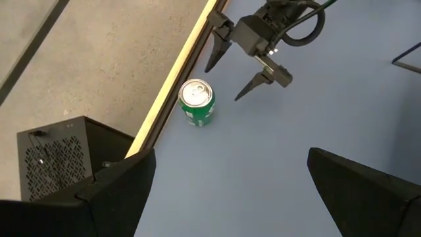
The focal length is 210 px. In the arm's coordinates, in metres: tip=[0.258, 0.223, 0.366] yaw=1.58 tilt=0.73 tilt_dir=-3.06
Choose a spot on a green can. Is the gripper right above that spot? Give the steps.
Green can: pixel (197, 102)
Where the gripper would land: (228, 194)
Gap right in the picture: about -0.053 m
Gap up in the picture: about 0.145 m
Picture right, in the arm's axes = (cos(yaw), sin(yaw)) = (cos(1.58), sin(1.58)) = (-0.009, 1.000)
Picture up, in the arm's axes = (-sin(yaw), cos(yaw)) = (-1.000, -0.009)
Move = gap right * picture right + gap up * picture up = -0.053 * (-0.009, 1.000) + 0.145 * (-1.000, -0.009) = (-0.145, -0.054) m
Target = tip + move = (0.258, 0.223) + (-0.145, -0.054) = (0.113, 0.169) m
Distance to move = sqrt((-0.145)^2 + (-0.054)^2) = 0.155 m
Lined up (within 0.02 m)? 0.155 >= 0.02, so no
